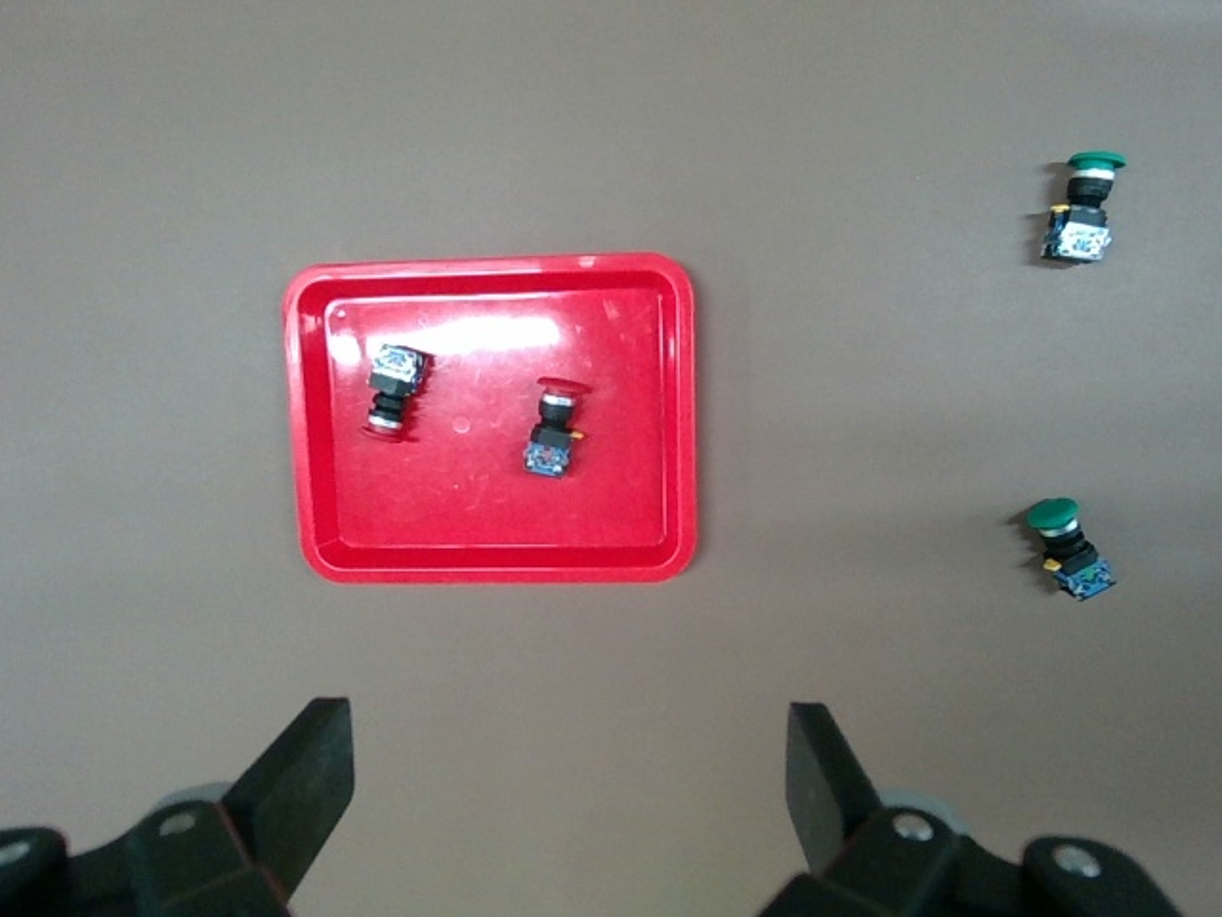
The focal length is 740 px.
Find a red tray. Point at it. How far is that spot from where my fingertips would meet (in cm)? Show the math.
Where the fingertips would meet: at (570, 746), depth: about 16.4 cm
Red tray: at (440, 505), depth: about 64.3 cm
Ahead = object depth - fingertip depth = 64.3 - 16.4 = 47.9 cm
Right of the fingertips: about -14.3 cm
Down from the fingertips: about -2.9 cm
Total distance = sqrt(ahead^2 + right^2 + down^2) = sqrt(47.9^2 + (-14.3)^2 + (-2.9)^2) = 50.1 cm
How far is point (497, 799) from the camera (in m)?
0.679
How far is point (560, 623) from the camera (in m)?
0.652
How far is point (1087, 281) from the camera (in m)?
0.590
